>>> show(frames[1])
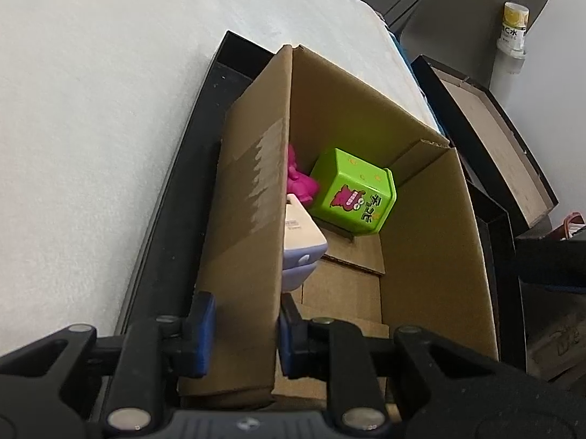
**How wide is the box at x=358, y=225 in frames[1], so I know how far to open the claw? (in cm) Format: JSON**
{"result_cm": 6}

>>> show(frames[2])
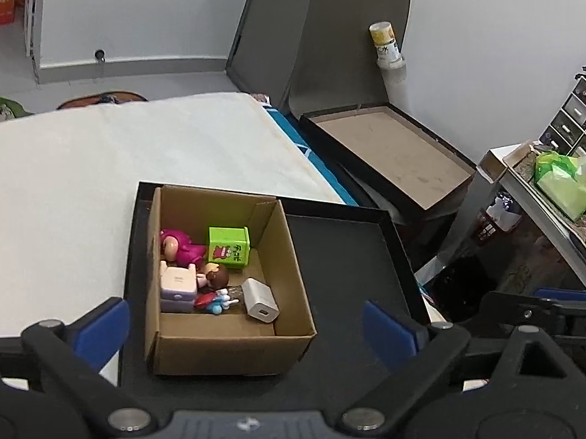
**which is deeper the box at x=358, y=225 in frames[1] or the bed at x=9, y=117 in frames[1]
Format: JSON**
{"result": "box"}

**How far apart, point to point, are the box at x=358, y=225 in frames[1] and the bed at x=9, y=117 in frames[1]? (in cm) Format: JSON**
{"result_cm": 25}

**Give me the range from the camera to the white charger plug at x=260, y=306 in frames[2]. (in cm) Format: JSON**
{"result_cm": 46}

